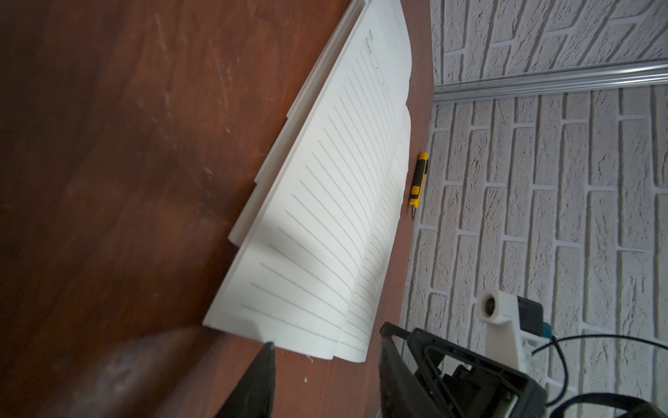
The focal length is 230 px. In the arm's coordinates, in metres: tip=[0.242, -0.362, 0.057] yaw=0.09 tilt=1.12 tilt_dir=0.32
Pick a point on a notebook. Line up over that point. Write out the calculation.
Notebook: at (314, 230)
Spot straight below the gripper: (266, 323)
Gap right in the image ≈ 0.038 m
Gap up in the image ≈ 0.032 m
Image right, in the arm's axes = (cos(yaw), sin(yaw)) = (cos(0.09), sin(0.09)) = (0.996, 0.090)
Image up, in the arm's axes = (-sin(yaw), cos(yaw)) = (-0.090, 0.996)
Move = gap right * image right + gap up * image up = 0.038 * (0.996, 0.090) + 0.032 * (-0.090, 0.996) = (0.035, 0.035) m
Target = tip + move = (0.242, -0.362) + (0.035, 0.035) = (0.277, -0.327) m
Length of the move = sqrt(0.035^2 + 0.035^2) = 0.049 m
Lined up already (within 0.02 m)? 0.049 >= 0.02, so no
